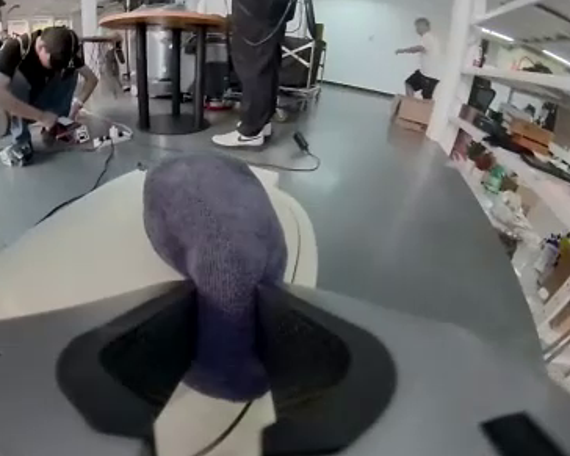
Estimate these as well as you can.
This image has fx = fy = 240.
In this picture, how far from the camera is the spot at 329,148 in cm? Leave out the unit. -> 151
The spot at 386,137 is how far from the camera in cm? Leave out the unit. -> 197
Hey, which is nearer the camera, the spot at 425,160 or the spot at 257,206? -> spot at 257,206
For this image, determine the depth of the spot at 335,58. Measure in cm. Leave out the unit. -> 440
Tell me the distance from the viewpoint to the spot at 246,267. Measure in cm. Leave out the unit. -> 10
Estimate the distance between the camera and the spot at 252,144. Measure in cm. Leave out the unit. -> 128
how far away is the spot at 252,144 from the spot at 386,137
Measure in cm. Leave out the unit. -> 131
